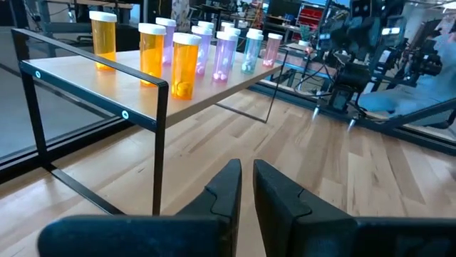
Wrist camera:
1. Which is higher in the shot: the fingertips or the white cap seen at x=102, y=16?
The white cap seen at x=102, y=16.
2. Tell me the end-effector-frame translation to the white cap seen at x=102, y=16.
Left 145 millimeters, up 86 millimeters, forward 170 millimeters.
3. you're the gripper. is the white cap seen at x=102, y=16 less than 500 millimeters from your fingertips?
Yes.
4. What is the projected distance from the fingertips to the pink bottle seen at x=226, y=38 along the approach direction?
211 millimeters.
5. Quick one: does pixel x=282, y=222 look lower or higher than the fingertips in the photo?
Lower.
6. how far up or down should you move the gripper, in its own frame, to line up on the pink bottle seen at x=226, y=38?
Up 64 millimeters.
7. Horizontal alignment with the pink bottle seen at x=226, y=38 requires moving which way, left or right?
Left.
